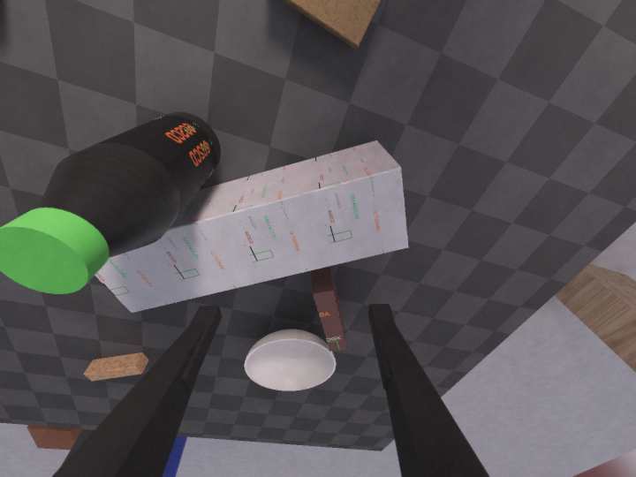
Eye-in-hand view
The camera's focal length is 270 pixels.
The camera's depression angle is 56 deg.
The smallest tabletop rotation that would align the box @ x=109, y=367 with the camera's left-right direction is 9 deg.
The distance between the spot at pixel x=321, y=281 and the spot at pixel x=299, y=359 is 18.0cm.
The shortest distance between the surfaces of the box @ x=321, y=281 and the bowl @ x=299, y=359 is 1.4cm.
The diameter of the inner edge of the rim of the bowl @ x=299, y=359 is 10.8cm.
